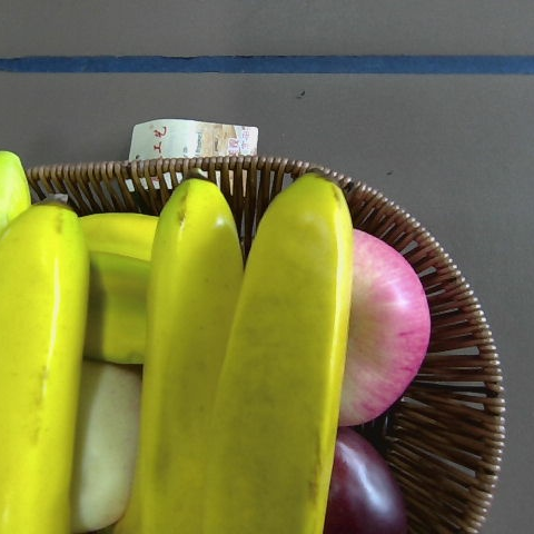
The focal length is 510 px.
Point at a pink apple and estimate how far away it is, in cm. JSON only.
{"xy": [389, 323], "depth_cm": 18.9}
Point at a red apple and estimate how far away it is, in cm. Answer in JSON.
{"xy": [365, 505], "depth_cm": 19.9}
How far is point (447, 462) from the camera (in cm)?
23.6
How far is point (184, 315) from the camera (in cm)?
18.1
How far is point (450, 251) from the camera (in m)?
0.271
